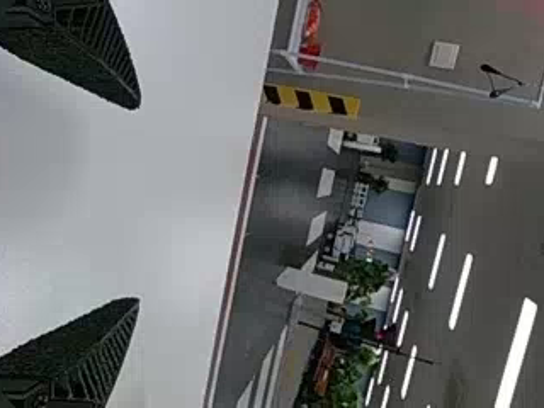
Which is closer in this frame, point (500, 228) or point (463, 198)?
point (500, 228)

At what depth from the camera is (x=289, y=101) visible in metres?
2.049

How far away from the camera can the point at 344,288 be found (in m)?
4.823

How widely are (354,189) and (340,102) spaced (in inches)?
470.40

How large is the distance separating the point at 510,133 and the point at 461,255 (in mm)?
5211

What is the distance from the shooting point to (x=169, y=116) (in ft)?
1.022

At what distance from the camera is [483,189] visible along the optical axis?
583.8 centimetres

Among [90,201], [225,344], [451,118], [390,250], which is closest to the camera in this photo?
[90,201]

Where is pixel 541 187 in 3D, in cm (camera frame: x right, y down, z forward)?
(289.9, -17.4, 380.5)

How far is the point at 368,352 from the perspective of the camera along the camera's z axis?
465.02 inches

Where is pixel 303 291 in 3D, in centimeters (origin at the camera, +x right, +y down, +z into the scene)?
(40.5, 111.1, 467.0)

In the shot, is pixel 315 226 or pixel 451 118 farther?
pixel 315 226

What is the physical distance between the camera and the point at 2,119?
18.1cm

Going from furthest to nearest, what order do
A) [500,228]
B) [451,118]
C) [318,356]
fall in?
[318,356], [500,228], [451,118]

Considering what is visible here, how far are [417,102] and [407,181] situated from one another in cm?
1225.3

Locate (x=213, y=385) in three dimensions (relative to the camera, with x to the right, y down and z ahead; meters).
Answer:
(-0.506, 1.575, 3.216)

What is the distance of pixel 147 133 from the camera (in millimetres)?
289

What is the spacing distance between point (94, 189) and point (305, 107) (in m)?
1.890

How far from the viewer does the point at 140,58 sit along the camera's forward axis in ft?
0.861

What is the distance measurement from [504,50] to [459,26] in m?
0.240

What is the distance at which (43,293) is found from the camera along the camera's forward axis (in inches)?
8.95

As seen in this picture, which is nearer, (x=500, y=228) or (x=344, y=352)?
(x=500, y=228)

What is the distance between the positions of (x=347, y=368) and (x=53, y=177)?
12437 millimetres
